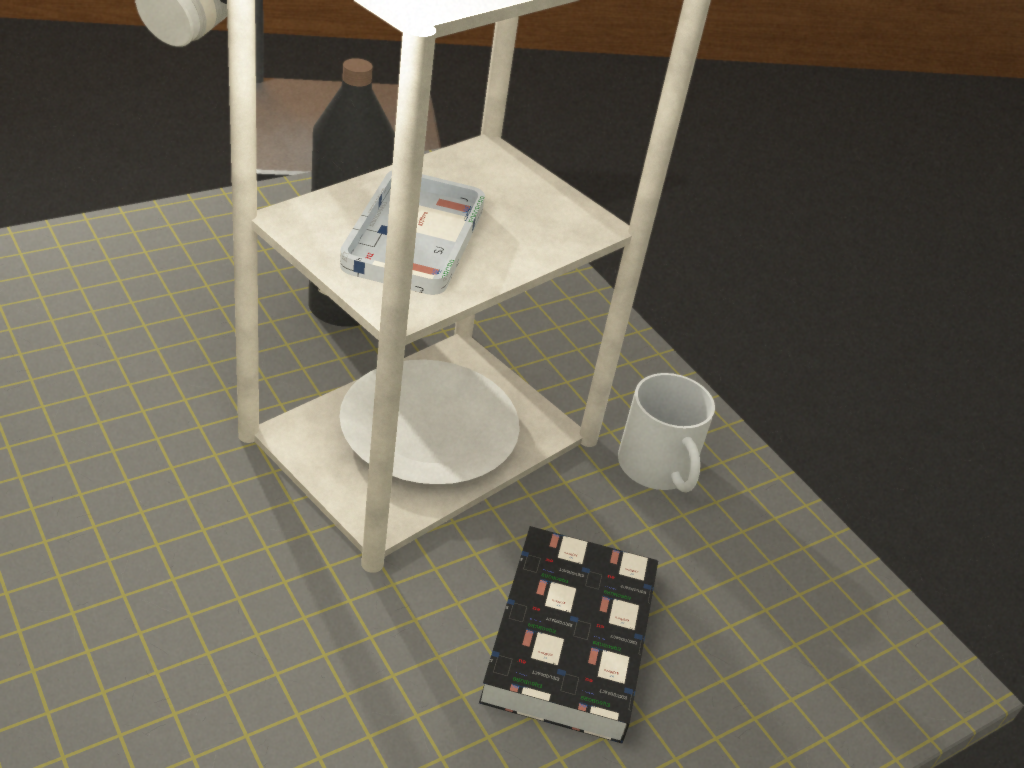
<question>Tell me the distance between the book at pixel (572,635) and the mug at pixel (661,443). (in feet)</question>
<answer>roughly 0.8 feet</answer>
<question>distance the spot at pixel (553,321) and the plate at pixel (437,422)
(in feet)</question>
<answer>roughly 0.8 feet</answer>
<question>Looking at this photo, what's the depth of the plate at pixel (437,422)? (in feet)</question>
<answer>roughly 4.1 feet</answer>
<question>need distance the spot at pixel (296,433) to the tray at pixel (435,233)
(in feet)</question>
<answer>roughly 1.0 feet</answer>
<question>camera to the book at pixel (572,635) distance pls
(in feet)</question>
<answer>roughly 3.4 feet</answer>
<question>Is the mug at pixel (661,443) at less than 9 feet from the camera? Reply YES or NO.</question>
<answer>YES</answer>
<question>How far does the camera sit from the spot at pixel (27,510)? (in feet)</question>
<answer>roughly 3.6 feet</answer>
